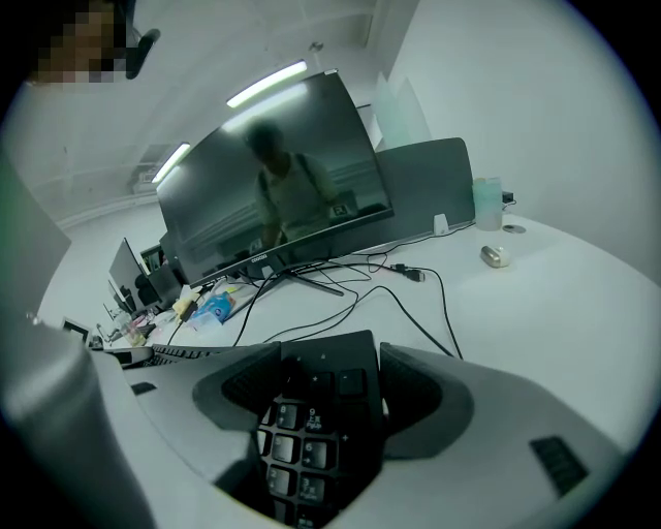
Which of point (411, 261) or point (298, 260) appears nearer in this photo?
point (411, 261)

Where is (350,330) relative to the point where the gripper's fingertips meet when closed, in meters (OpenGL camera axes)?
(0.037, -0.037, -0.108)

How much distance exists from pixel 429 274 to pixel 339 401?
257 millimetres

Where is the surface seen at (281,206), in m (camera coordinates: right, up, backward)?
(-0.099, 0.125, -0.299)

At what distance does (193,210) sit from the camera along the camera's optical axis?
318mm

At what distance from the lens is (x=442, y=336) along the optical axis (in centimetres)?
15.0

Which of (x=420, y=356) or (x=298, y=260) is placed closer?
(x=420, y=356)

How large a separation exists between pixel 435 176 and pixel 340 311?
39.9cm

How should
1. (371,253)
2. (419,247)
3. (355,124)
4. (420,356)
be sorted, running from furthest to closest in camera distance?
(371,253)
(419,247)
(355,124)
(420,356)

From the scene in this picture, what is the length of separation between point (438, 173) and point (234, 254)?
21.53 inches

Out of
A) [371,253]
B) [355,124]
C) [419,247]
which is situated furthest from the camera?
[371,253]

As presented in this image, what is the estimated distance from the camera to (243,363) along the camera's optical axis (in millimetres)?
64

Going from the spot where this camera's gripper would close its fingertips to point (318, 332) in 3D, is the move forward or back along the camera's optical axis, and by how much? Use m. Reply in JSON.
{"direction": "forward", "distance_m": 0.125}

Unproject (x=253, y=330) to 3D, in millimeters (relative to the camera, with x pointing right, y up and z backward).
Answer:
(-156, -128, -288)

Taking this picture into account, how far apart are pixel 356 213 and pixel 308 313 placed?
0.211m

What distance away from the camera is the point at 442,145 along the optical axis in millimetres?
281

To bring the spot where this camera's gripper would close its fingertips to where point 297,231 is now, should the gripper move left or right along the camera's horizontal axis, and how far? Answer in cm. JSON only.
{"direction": "left", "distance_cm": 5.9}

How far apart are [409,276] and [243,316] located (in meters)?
0.386

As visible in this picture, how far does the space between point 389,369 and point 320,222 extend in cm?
27.3

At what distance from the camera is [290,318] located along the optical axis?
0.285 meters

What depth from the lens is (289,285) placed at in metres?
0.414

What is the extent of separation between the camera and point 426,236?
1.282ft

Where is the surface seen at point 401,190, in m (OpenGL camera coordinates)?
(0.179, 0.193, -0.349)

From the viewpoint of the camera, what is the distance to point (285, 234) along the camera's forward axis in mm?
316

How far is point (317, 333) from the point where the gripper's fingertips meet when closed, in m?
0.133

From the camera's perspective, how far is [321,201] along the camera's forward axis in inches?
11.39

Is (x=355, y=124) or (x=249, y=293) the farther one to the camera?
(x=249, y=293)
